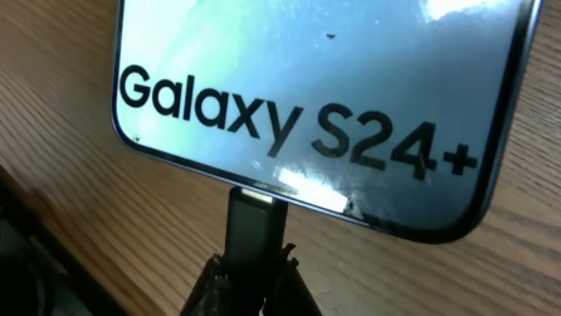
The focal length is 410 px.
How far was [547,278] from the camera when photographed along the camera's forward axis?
0.201 meters

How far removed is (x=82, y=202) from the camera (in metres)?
0.319

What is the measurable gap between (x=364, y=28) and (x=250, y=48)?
0.020 metres

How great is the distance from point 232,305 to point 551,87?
202mm

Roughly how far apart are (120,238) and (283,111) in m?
0.268

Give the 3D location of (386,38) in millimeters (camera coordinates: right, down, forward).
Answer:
(17, -19, 65)

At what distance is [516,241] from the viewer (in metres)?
0.206

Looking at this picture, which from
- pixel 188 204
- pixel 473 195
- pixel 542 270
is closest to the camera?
pixel 473 195

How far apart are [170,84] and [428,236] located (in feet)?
0.179

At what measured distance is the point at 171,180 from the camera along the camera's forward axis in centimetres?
28.7

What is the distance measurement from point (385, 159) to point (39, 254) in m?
0.306

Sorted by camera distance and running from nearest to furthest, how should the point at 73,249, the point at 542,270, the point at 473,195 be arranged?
1. the point at 473,195
2. the point at 542,270
3. the point at 73,249

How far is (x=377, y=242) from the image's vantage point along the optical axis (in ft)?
0.760

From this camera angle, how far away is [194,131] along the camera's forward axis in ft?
0.261

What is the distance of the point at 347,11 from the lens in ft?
0.218

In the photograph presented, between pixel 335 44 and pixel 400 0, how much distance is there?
0.040 ft

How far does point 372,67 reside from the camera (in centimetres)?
6.7

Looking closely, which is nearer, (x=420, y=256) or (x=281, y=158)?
(x=281, y=158)

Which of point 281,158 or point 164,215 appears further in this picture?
point 164,215

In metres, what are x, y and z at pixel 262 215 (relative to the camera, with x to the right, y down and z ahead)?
(-0.004, 0.011, 0.079)

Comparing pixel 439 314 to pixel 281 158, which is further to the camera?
pixel 439 314

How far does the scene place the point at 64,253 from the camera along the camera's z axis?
0.326m

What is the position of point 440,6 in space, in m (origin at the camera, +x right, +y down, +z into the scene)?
(0.024, -0.023, 0.062)
